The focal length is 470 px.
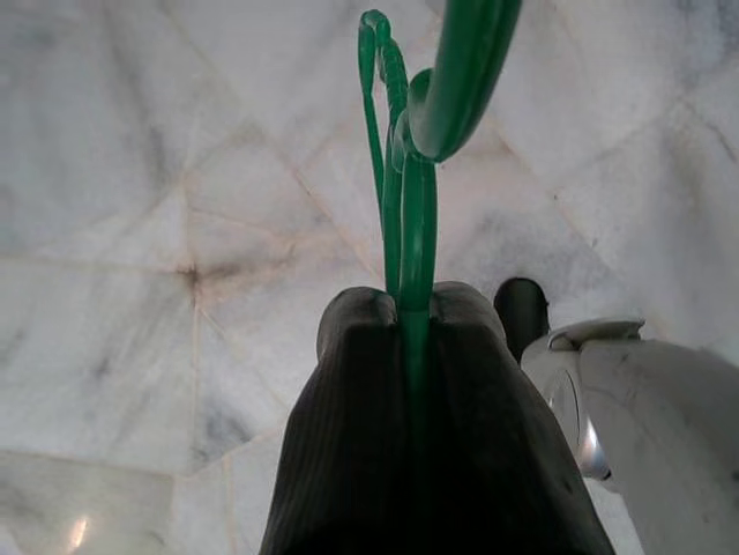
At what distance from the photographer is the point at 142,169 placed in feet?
2.245

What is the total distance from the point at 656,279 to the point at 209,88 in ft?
2.191

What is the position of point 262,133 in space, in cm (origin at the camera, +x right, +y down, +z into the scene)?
(-16.0, -20.6, 66.1)

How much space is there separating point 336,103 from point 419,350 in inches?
24.82

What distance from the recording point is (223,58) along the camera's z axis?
0.663 metres

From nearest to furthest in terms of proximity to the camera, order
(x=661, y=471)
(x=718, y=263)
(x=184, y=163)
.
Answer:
(x=661, y=471)
(x=718, y=263)
(x=184, y=163)

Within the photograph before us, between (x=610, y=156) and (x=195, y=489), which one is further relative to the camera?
(x=195, y=489)

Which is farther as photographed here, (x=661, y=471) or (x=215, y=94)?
(x=215, y=94)

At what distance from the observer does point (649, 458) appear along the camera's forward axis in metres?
0.196

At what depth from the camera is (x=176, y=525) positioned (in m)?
0.699

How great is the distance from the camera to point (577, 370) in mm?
284

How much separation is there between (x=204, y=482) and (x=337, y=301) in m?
0.719

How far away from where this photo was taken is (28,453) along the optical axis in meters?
0.723

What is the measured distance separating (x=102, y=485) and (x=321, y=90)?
67.3cm

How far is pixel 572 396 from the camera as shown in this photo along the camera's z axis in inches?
11.47

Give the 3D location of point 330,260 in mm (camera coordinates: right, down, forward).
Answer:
(-62, -25, 656)

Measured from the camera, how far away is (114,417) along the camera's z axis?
703mm

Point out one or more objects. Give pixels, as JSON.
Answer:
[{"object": "green hanger", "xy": [403, 175]}]
